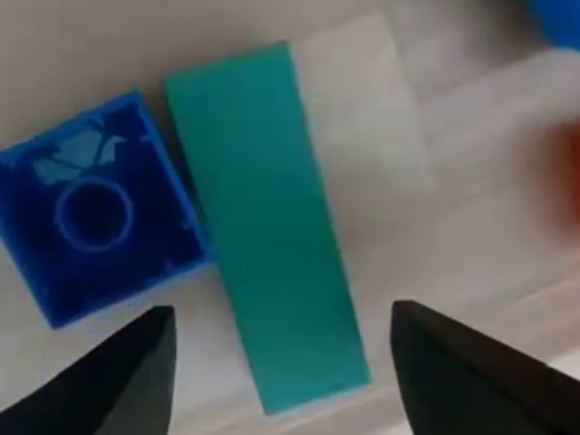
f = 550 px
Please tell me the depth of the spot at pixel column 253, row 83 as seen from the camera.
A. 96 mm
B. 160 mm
A
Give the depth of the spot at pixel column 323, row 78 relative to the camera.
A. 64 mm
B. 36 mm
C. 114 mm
C
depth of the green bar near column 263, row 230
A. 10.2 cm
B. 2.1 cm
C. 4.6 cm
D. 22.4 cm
A
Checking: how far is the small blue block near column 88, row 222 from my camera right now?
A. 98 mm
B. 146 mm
A
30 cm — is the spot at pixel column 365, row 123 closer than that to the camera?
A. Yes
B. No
A
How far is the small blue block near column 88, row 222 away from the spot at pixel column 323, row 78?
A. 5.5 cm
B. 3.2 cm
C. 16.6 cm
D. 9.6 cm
A
